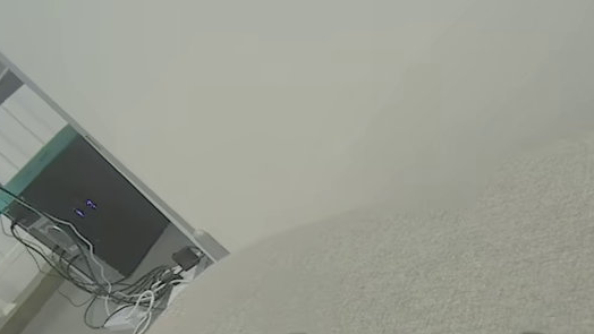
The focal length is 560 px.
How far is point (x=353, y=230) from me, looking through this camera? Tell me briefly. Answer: Point (x=353, y=230) has a depth from the camera of 18.3 in.
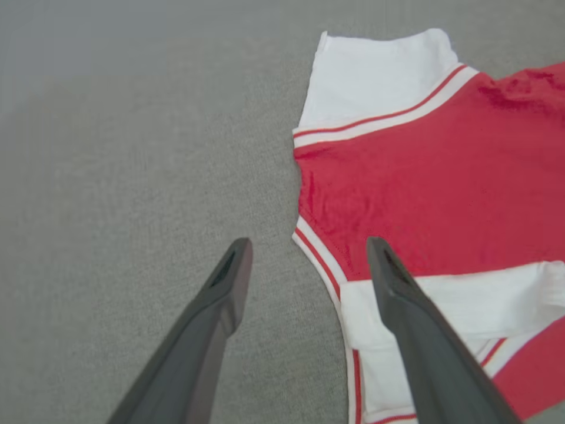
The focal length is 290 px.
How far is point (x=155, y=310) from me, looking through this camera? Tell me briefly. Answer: Point (x=155, y=310) has a depth from the camera of 8.4 in.
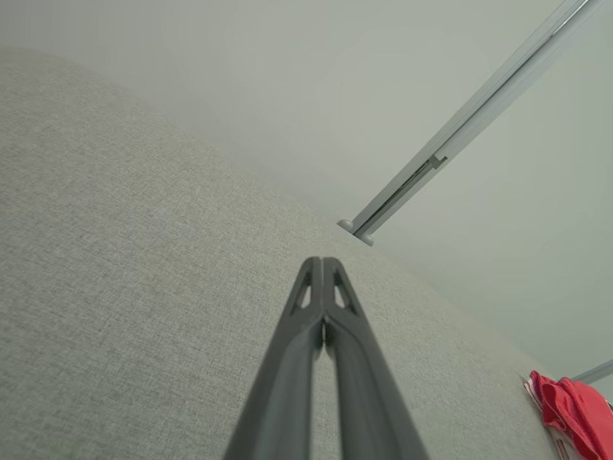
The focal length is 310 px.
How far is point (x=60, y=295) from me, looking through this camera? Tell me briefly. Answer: Point (x=60, y=295) has a depth from the camera of 6.8 in.
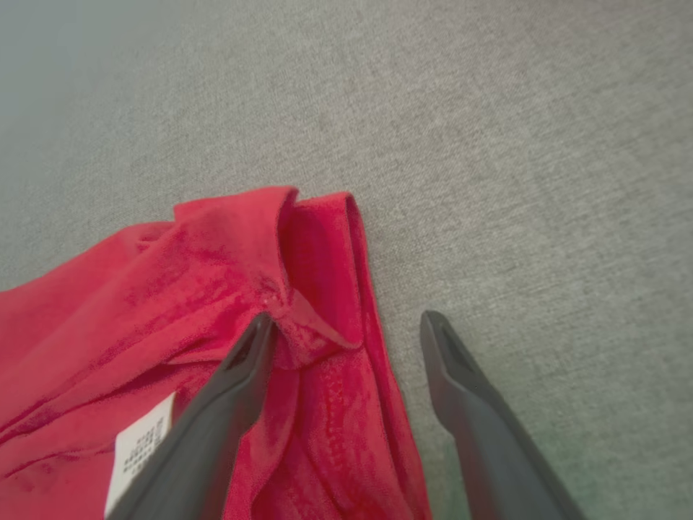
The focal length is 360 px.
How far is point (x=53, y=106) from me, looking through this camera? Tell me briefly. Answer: Point (x=53, y=106) has a depth from the camera of 11.7 in.
